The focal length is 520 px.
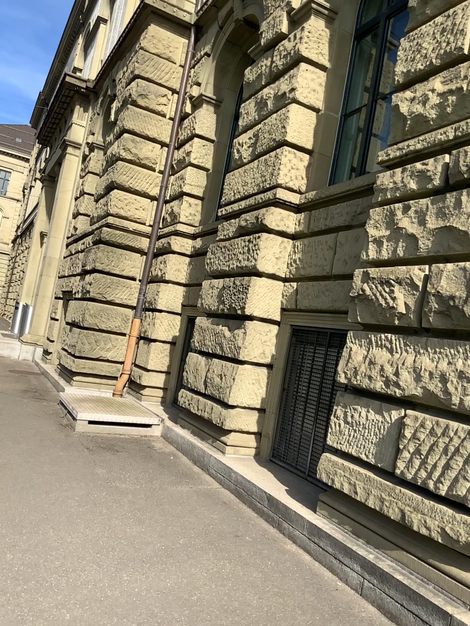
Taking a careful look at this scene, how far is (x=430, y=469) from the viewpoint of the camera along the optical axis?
3.23 meters

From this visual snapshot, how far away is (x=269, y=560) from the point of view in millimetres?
3707

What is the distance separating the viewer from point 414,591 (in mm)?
3105

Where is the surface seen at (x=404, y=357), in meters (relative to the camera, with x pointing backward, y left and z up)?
(-3.65, -1.19, -0.36)

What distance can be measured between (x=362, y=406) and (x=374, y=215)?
1521 mm

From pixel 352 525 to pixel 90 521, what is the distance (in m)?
1.91

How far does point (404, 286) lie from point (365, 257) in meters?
0.53

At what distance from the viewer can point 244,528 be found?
4.21m

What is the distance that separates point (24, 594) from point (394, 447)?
2.40m

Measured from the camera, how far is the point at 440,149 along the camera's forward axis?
3.77 metres

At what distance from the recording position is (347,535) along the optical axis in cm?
376

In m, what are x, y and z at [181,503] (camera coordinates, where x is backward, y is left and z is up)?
(-4.47, 0.45, -1.70)

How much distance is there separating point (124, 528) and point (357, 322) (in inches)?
92.7

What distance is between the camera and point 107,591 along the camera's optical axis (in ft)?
9.57

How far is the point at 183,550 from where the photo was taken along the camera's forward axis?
11.9 feet

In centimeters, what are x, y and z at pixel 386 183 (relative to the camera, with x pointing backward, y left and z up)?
(-419, -123, 99)

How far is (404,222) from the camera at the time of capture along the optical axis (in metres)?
3.94
